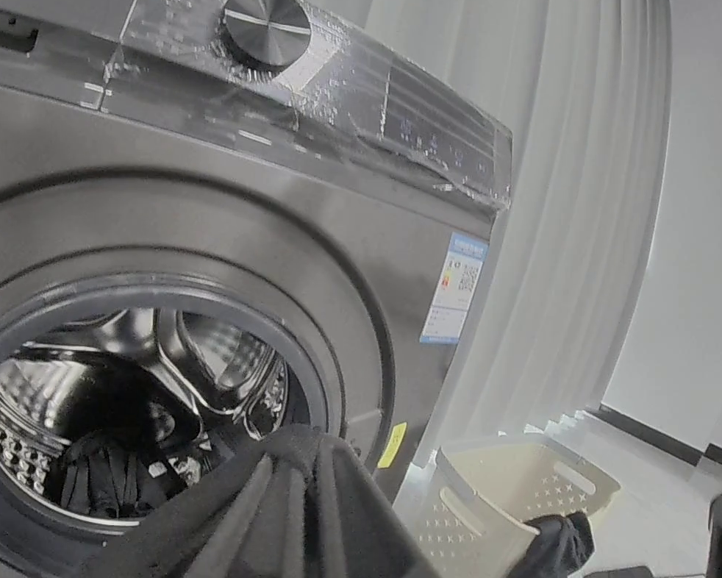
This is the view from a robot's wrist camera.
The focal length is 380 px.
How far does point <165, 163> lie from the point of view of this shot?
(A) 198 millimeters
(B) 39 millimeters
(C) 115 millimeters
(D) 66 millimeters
A
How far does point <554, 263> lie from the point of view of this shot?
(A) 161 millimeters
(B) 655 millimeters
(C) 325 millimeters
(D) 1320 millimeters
D
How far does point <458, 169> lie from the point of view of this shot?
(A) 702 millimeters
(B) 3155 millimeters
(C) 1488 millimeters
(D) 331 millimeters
D
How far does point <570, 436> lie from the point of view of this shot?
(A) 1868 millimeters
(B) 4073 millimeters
A
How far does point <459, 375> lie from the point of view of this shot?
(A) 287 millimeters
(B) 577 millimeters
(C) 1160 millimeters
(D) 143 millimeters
C
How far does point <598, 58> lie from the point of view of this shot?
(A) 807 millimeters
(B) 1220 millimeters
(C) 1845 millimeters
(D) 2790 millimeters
B
